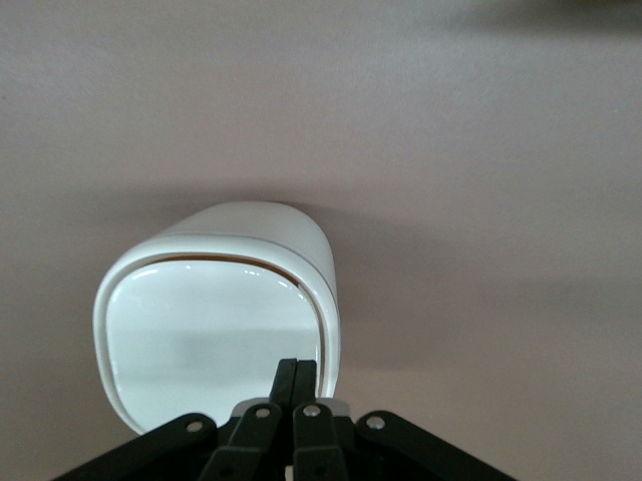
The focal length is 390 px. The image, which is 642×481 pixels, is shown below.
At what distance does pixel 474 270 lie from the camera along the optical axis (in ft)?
1.028

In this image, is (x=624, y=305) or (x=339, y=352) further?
(x=624, y=305)

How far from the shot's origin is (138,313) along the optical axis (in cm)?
19.1

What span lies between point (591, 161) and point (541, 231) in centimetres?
6.2

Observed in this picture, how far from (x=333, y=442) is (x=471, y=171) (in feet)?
0.807

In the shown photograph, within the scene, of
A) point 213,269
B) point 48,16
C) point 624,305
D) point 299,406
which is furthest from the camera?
point 624,305

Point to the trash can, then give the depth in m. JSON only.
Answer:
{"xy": [222, 306], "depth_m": 0.188}

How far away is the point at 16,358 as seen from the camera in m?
0.352

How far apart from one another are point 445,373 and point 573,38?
277 millimetres

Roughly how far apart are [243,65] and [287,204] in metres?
0.105

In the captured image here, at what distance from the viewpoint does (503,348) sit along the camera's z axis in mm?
334

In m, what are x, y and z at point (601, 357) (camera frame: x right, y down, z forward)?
(0.241, 0.102, 0.334)

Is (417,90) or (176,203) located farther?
(176,203)

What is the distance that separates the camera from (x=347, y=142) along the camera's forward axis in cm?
28.7

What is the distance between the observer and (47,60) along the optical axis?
27.7 centimetres

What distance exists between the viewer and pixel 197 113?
0.284 meters

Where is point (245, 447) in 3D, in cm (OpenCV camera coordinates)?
(-1.9, 5.0, 9.2)

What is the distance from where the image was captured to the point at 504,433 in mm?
360
